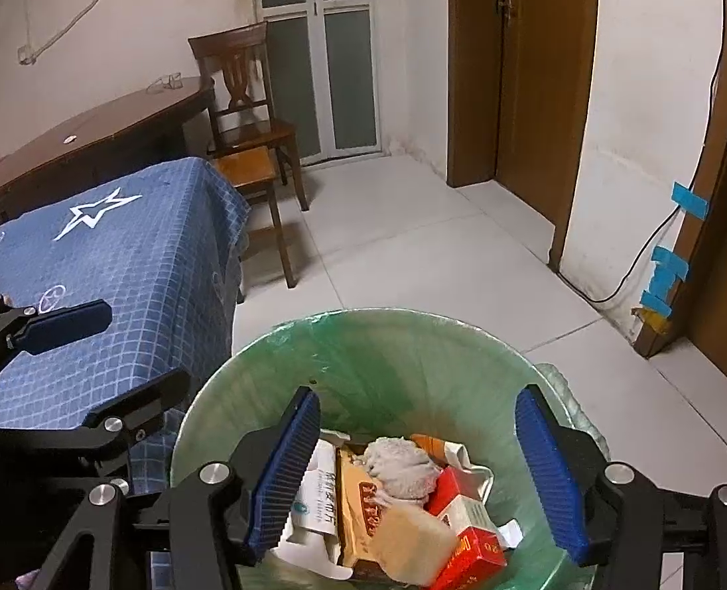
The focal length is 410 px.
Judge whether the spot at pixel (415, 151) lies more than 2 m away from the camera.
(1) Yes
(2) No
(1)
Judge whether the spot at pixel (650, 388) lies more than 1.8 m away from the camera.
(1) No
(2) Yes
(1)
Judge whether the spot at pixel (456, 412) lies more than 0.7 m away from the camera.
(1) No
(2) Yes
(1)
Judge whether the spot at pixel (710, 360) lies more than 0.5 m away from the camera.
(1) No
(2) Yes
(2)
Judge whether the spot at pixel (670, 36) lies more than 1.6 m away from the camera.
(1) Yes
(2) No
(2)
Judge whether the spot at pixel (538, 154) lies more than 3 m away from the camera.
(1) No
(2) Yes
(1)
